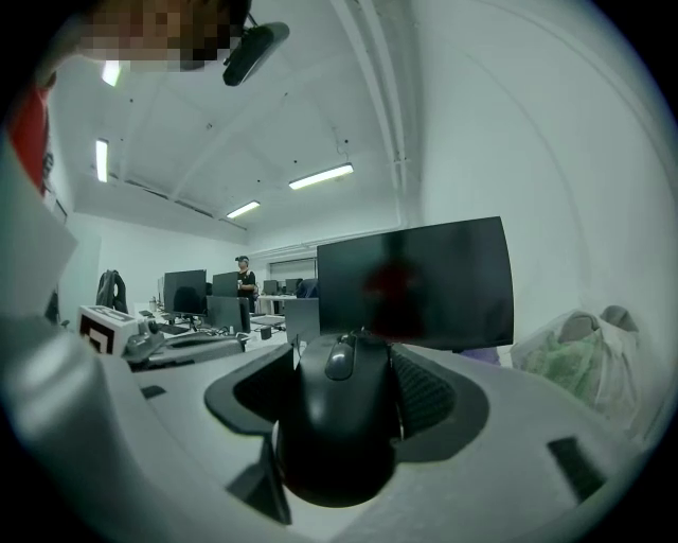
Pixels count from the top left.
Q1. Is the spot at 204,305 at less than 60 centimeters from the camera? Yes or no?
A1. No

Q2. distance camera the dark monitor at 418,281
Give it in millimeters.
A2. Approximately 435 millimeters.

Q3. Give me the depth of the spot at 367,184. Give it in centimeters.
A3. Somewhere near 357.1 centimeters.

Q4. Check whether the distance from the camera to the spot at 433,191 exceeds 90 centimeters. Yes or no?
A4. Yes

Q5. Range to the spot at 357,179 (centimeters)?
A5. Around 344.1 centimeters.

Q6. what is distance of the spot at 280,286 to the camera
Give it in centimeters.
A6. That's 487.8 centimeters.

